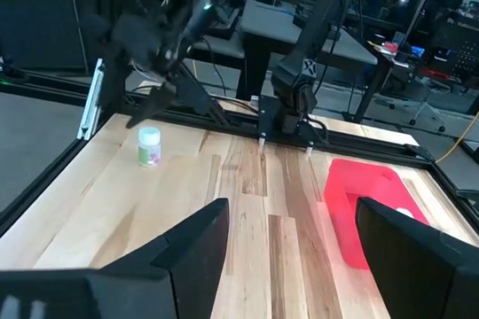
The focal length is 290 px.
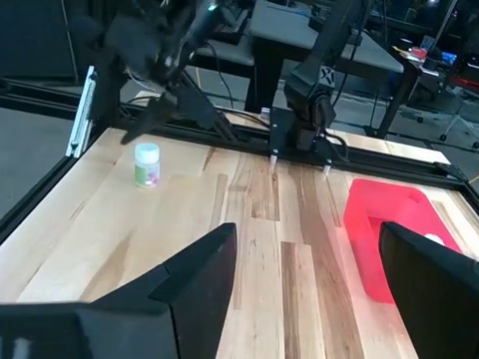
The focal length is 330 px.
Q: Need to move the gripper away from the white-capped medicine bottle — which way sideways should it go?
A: Right
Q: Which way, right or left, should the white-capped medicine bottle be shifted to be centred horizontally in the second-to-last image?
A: Right
